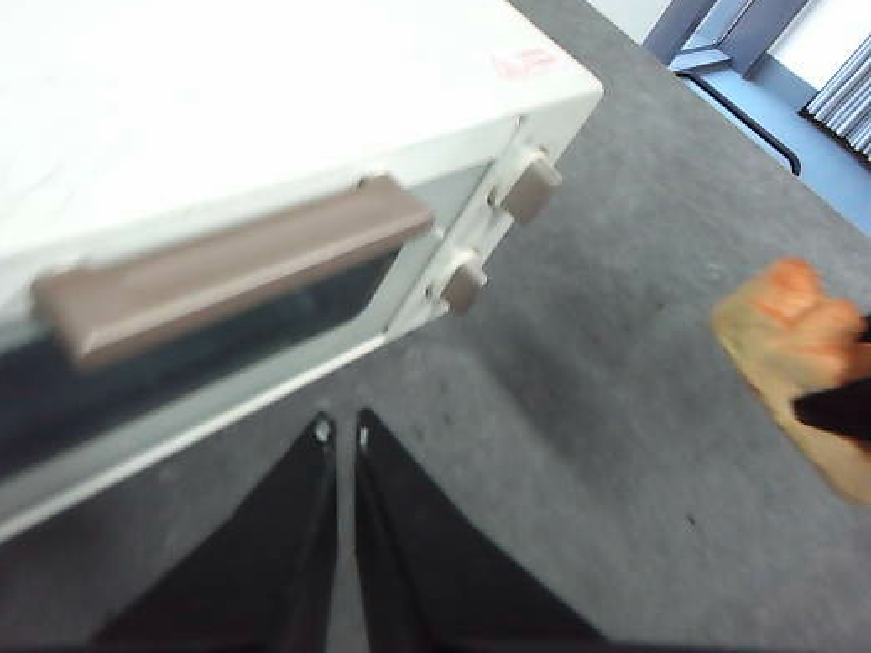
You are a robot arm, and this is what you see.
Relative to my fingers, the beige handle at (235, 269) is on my left.
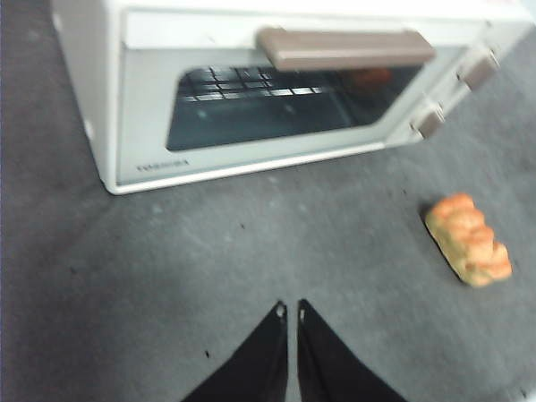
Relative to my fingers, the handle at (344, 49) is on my right.
